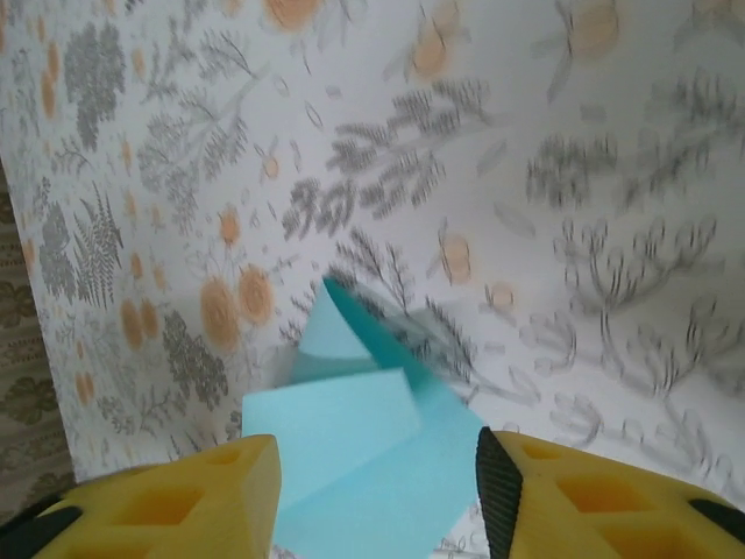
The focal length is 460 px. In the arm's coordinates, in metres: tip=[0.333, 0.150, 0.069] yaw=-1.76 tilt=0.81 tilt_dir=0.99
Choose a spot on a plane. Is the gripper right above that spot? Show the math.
Plane: at (350, 455)
Spot straight below the gripper: (515, 374)
Gap right in the image ≈ -0.062 m
Gap up in the image ≈ -0.045 m
Image right, in the arm's axes = (cos(yaw), sin(yaw)) = (cos(-1.76), sin(-1.76)) = (-0.188, -0.982)
Image up, in the arm's axes = (-sin(yaw), cos(yaw)) = (0.982, -0.188)
Move = gap right · image right + gap up · image up = -0.062 · (-0.188, -0.982) + (-0.045) · (0.982, -0.188) = (-0.033, 0.069) m
New position = tip + move = (0.333, 0.150) + (-0.033, 0.069) = (0.300, 0.219) m
Length of the move = √((-0.033)² + 0.069²) = 0.076 m
Lined up (within 0.02 m)? 0.076 ≥ 0.02, so no
